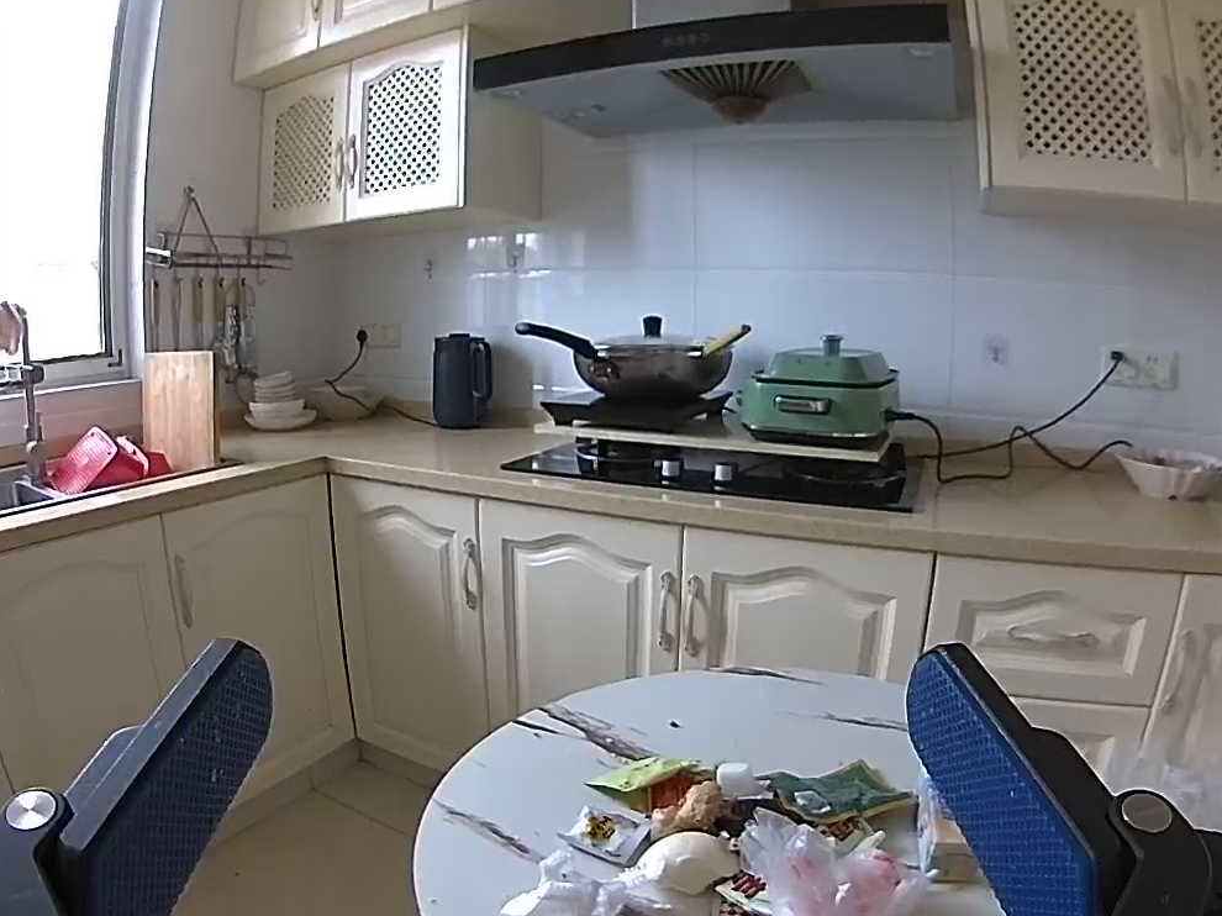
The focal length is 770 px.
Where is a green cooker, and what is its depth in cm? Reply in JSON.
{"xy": [827, 393], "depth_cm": 116.4}
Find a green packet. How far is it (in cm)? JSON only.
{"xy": [636, 777], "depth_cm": 56.2}
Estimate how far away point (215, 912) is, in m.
1.110
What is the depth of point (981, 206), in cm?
133.6
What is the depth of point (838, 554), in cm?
108.4
